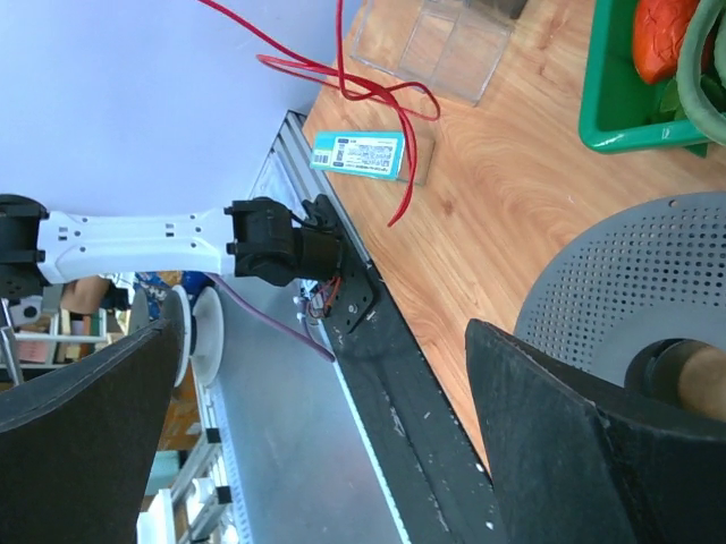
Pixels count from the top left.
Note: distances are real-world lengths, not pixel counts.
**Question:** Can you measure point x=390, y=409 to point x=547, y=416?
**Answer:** 43 cm

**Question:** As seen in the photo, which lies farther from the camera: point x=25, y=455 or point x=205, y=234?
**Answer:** point x=205, y=234

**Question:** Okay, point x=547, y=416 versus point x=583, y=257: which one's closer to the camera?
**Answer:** point x=547, y=416

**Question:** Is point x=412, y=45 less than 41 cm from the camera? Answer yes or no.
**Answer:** no

